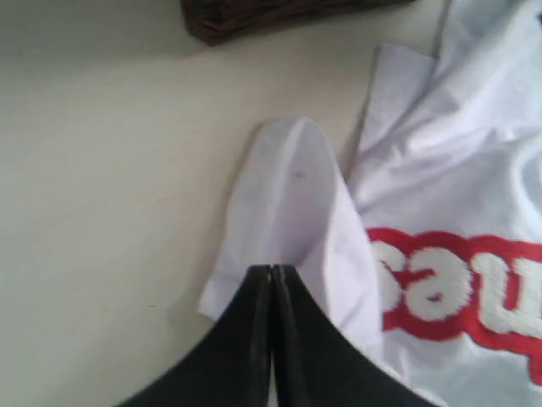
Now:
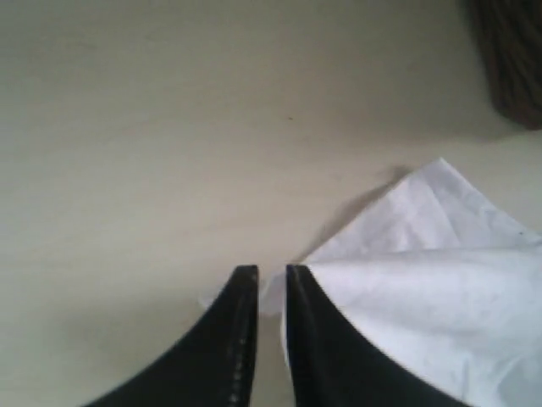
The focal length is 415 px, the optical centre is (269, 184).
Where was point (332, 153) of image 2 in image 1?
[38, 67]
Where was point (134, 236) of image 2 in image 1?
out of view
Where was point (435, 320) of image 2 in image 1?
[126, 187]
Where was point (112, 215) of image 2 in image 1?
out of view
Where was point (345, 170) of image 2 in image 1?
[51, 80]
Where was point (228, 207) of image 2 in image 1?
out of view
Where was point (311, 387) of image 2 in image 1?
on the gripper
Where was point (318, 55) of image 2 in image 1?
out of view
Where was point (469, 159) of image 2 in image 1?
[159, 63]
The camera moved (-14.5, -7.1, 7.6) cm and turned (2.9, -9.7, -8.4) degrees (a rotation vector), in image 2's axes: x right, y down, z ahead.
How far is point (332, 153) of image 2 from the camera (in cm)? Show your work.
Same point in image 1: (38, 67)
Lens distortion: small
Without the rotation = (38, 67) rotated by (-2.9, 9.7, 8.4) degrees = (141, 72)
Shift in x = 141 - 332 = -191 px
Pixels from centre = 141 - 269 = -128 px
Depth = (focal length · move right - pixels from centre · move ahead) / shift = (415 · (-14.5) - (-128) · 7.6) / (-191) = (-6017.5 - (-972.8)) / (-191) = -5044.7 / (-191) = 26.4 cm
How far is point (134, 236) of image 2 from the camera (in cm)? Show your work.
Same point in image 1: out of view, so can't triangulate
Depth by eye ≈ 25.1 cm
